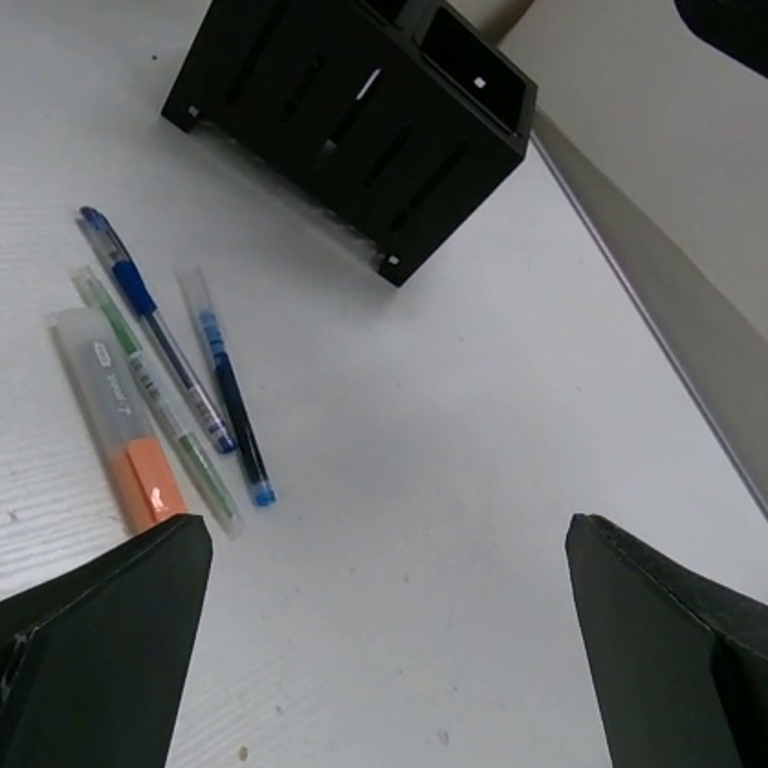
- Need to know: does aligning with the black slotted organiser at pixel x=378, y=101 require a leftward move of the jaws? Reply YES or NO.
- YES
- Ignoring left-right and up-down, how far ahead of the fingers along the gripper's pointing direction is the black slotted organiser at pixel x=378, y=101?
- Approximately 328mm.
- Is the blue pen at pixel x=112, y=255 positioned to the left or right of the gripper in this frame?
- My answer: left.
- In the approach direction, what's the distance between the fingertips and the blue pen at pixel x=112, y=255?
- 228mm forward.
